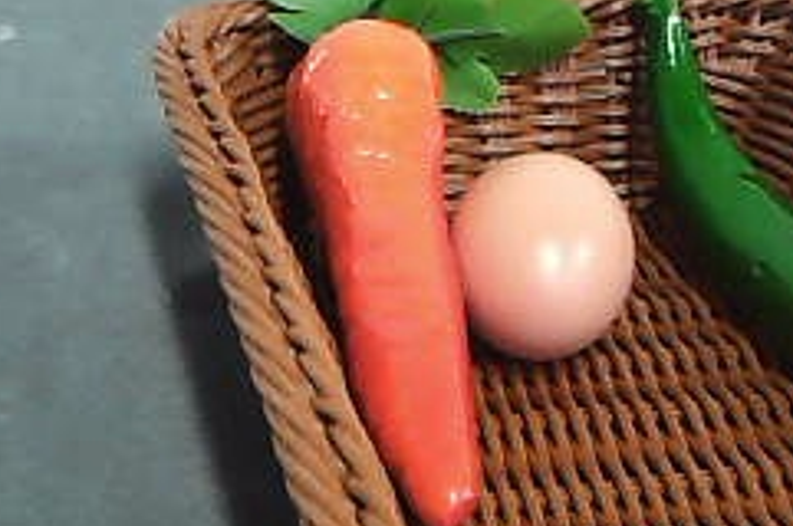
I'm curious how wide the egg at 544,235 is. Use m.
About 0.041 m.
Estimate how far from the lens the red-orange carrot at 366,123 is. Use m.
Approximately 0.352 m.
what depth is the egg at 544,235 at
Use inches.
Estimated at 13.3 in.
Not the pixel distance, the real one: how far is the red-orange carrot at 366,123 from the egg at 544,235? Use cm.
Just about 5.0 cm.
